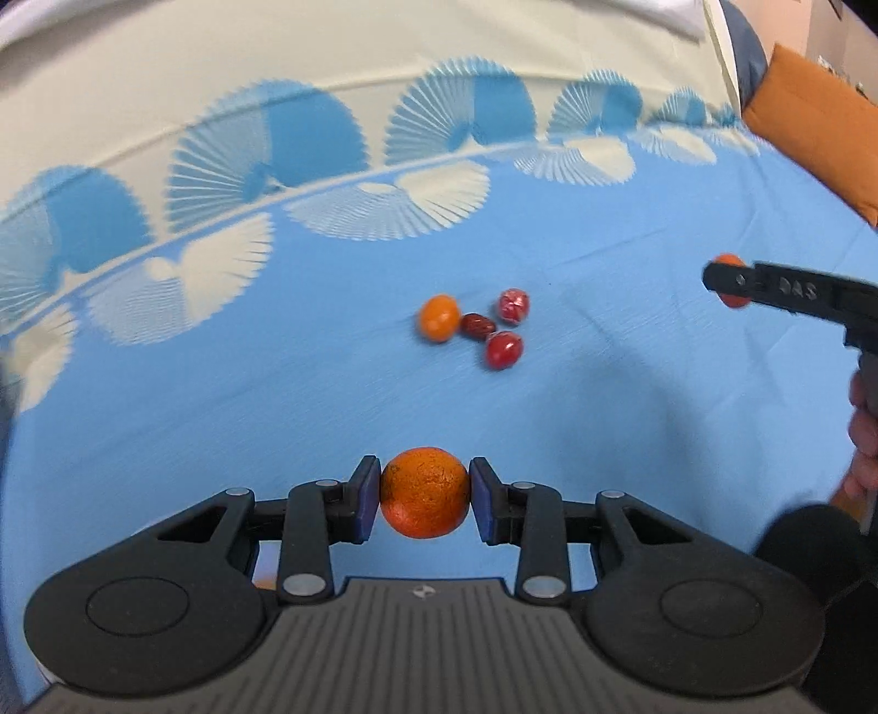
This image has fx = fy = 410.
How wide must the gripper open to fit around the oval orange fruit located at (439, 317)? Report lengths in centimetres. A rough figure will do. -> approx. 4 cm
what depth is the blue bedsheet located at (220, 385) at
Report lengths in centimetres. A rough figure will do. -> approx. 34 cm
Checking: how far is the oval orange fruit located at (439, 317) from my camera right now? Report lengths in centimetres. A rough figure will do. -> approx. 34 cm
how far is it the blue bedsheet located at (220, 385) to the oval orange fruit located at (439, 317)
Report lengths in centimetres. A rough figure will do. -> approx. 21 cm
